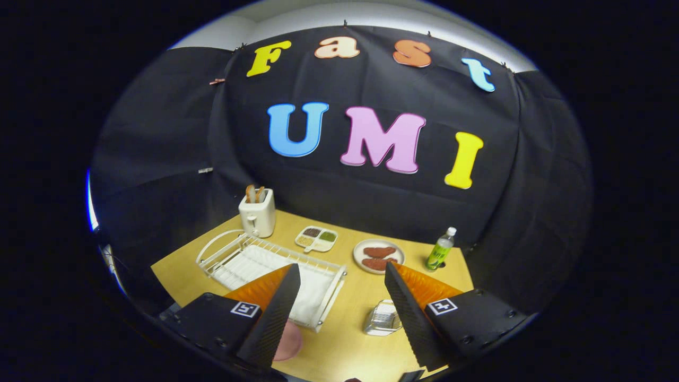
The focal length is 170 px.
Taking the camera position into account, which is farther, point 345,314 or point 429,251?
point 429,251

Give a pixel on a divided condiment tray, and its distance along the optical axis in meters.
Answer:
(316,238), 0.682 meters

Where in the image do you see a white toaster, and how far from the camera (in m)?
(257, 212), 0.596 m

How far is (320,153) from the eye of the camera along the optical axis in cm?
78.2

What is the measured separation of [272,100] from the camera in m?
0.720

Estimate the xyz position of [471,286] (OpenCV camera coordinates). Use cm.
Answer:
(47.3, 37.8, 42.7)

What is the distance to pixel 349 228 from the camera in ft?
2.927

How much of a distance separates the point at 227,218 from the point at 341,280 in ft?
3.103

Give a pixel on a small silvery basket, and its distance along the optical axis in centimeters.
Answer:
(382,317), 33.1 centimeters

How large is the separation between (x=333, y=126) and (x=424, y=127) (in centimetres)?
40.6

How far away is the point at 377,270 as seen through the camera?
20.74 inches

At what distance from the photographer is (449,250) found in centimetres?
48.5

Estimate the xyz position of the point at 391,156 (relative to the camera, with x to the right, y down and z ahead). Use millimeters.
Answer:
(211, -207, 723)

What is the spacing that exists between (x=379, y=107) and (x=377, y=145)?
0.197 metres

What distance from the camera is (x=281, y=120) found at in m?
0.755

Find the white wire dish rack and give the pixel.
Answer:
(249, 260)

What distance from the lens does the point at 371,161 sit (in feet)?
2.458

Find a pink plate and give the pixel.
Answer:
(290, 342)

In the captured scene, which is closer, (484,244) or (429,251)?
(429,251)

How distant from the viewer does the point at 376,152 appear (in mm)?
728

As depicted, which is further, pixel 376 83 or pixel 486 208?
pixel 486 208

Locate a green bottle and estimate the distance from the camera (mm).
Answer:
[440, 249], 490 mm

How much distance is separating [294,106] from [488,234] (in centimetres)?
131.3
